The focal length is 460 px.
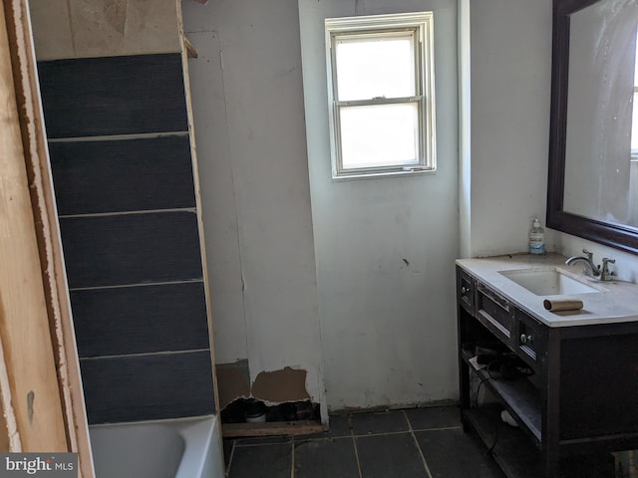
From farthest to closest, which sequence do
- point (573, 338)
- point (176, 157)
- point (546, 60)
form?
point (546, 60), point (176, 157), point (573, 338)

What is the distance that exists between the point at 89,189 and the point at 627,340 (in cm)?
201

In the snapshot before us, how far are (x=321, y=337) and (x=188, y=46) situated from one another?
152 cm

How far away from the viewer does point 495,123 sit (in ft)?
7.32

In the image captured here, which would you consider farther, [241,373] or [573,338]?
[241,373]

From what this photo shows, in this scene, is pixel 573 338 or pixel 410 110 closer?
pixel 573 338

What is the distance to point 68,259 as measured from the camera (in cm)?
185

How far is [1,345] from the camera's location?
45cm

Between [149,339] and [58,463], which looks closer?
[58,463]

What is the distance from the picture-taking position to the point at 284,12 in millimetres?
2109

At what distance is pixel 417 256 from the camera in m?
2.49

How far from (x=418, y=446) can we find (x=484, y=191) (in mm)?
1296

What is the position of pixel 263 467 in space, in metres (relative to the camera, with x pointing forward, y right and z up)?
(2.16, -0.26, -1.08)

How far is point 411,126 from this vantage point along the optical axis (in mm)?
2439

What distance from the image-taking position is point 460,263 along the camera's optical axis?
2.24 metres

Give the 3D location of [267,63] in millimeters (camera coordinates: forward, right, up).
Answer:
(2139, -238, 817)

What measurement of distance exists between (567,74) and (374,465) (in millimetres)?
2001

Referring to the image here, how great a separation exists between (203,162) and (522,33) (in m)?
1.62

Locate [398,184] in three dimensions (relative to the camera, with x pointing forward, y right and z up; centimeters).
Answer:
(242, 42, 29)

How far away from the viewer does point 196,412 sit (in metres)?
1.97

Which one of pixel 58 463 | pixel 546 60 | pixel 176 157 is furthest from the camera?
pixel 546 60

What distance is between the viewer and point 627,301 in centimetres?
158

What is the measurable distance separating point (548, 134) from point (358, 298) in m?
1.26
